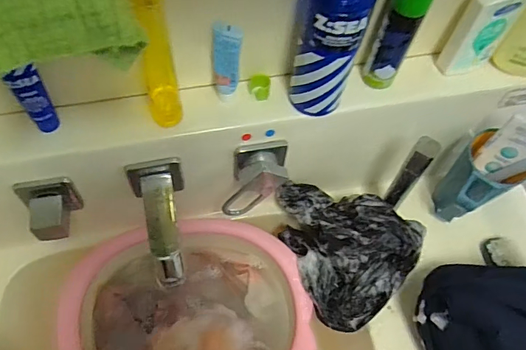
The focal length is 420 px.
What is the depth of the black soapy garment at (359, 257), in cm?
52.3
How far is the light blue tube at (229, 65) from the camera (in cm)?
40.5
